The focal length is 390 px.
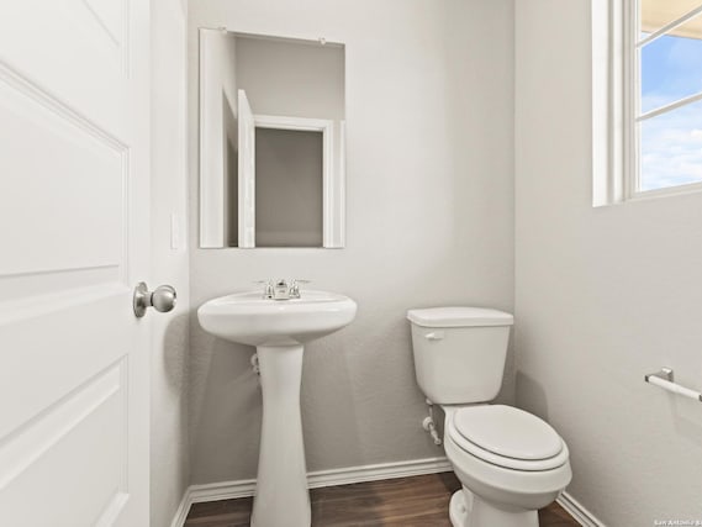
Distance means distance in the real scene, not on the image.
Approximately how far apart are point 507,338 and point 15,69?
1.72m

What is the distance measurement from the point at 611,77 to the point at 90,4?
163 cm

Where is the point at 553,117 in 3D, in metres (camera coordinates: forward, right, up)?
(1.65, 0.87, 0.62)

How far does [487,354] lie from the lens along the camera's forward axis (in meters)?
1.66

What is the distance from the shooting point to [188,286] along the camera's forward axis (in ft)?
5.46

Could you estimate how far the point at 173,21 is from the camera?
1.43 meters

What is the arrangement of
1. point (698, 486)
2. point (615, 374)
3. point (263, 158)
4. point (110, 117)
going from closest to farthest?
point (110, 117)
point (698, 486)
point (615, 374)
point (263, 158)

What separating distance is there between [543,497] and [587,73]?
1476 millimetres

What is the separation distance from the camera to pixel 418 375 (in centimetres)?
174

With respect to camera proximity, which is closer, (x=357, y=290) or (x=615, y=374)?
(x=615, y=374)

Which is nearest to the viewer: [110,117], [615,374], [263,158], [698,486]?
[110,117]

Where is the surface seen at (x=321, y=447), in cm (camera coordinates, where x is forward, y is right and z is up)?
(179, -13, -83)

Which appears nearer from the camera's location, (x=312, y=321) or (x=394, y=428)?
(x=312, y=321)

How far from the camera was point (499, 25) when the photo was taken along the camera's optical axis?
75.1 inches

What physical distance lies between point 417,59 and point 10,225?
1827 mm

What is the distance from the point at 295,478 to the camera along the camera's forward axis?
1456 mm

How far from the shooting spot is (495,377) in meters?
1.67

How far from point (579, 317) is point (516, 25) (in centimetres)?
144

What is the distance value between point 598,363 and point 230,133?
1.73 meters

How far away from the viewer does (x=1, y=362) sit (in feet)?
1.26

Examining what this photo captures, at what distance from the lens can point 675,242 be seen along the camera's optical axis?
45.0 inches

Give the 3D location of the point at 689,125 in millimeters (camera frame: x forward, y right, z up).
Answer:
(1224, 1087, 444)

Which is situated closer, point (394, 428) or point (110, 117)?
point (110, 117)
